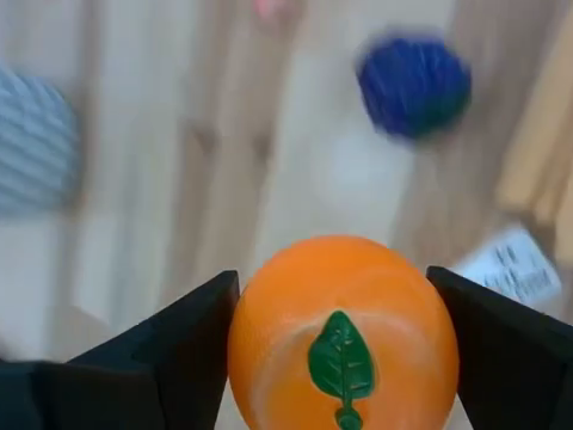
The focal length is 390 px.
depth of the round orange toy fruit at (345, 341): 7.2 cm
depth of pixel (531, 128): 16.8 cm
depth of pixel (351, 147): 22.6 cm
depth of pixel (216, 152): 27.0 cm
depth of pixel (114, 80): 30.9 cm
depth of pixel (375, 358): 7.2 cm
